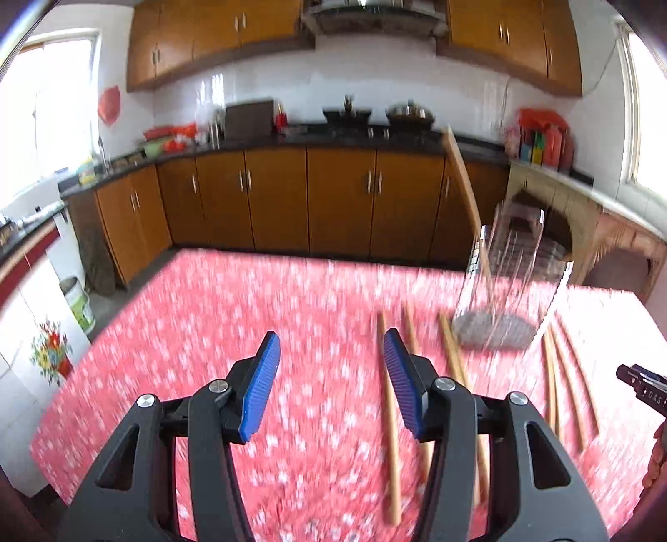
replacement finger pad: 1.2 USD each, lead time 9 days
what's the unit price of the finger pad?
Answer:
1.2 USD
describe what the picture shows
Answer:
A gripper with blue-padded fingers faces a table with a red and white patterned cover, holding wooden sticks and a wire basket, in a kitchen with brown cabinets.
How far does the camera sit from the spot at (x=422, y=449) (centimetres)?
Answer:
17.8
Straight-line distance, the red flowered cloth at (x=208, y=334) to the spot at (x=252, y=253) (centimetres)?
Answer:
145.2
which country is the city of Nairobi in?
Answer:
Nairobi is in Kenya.
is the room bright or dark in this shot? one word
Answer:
Bright
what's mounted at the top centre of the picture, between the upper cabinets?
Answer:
a range hood
